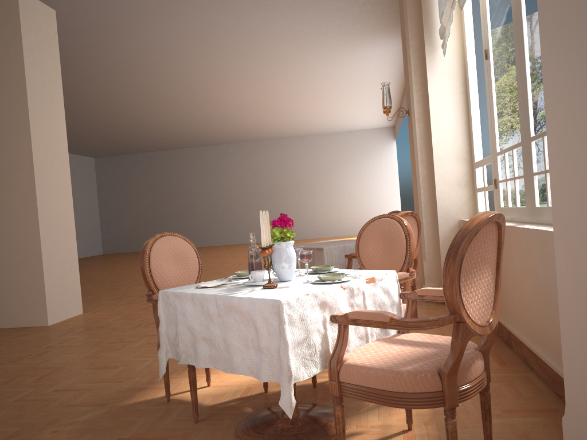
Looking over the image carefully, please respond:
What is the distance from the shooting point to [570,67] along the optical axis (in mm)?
1118

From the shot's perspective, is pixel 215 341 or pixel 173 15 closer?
pixel 215 341

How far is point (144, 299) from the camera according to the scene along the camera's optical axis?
6.87 m

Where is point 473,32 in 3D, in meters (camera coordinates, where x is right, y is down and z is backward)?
(1.54, -1.65, -4.33)

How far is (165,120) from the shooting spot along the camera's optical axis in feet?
47.9

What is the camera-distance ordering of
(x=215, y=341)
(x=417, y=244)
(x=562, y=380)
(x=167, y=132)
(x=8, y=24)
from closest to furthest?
1. (x=215, y=341)
2. (x=562, y=380)
3. (x=417, y=244)
4. (x=8, y=24)
5. (x=167, y=132)

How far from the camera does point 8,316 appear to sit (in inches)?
217

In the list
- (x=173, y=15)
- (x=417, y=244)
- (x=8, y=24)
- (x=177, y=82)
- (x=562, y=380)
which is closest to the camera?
(x=562, y=380)

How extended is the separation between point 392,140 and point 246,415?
17596 mm

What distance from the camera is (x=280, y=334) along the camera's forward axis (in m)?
1.79

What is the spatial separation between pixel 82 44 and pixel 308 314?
26.0 ft

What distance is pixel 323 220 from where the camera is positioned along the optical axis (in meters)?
19.7

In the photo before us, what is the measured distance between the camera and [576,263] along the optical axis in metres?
1.17

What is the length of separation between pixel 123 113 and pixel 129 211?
27.0ft

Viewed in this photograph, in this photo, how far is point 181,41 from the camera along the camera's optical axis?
8.45 meters

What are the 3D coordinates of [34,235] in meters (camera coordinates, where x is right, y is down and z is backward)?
(-2.78, 0.10, -5.44)

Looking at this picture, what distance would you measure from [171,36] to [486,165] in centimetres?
591

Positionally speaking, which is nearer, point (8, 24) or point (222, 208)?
point (8, 24)

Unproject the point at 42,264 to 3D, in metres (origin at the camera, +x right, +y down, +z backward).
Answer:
(-2.69, 0.42, -5.44)

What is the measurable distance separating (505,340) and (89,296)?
6191mm

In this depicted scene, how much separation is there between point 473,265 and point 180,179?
1960cm

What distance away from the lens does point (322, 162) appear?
1958cm

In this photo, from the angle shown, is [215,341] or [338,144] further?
[338,144]
